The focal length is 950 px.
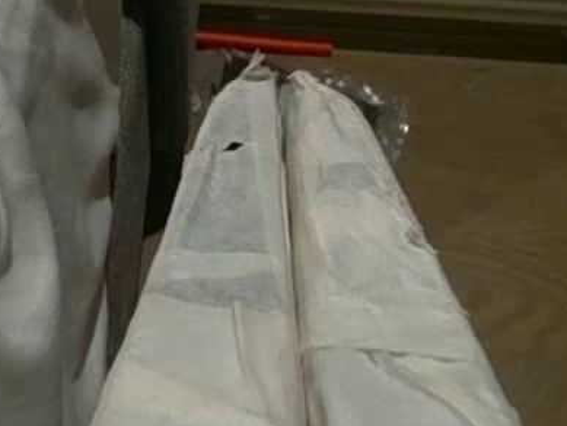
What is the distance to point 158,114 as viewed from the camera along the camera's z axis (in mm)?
778

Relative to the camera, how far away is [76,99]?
0.429 m

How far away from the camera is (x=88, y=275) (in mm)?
432

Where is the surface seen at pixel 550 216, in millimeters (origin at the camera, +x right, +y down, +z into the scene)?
(257, 3, 960)

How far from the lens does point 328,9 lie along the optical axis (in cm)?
102.0

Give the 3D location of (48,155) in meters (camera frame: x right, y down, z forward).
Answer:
(-0.094, -0.023, 0.369)

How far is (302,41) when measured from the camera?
1053mm

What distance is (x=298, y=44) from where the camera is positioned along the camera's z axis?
41.38 inches

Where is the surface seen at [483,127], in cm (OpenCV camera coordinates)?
(20.5, -9.0, 101.5)

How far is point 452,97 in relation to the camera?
1.034m

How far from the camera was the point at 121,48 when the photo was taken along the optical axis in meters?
0.548

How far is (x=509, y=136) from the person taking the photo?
3.321 ft
